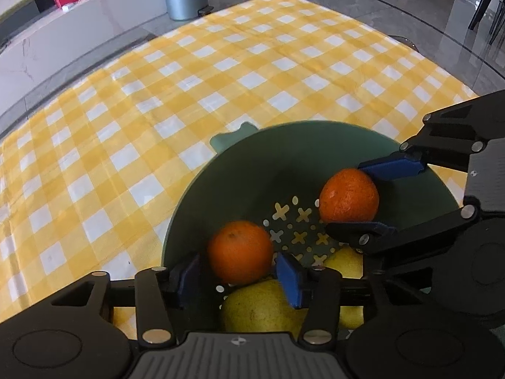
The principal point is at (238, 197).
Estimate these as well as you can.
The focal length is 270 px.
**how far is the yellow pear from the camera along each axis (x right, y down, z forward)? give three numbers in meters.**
(0.012, 0.066, 0.144)

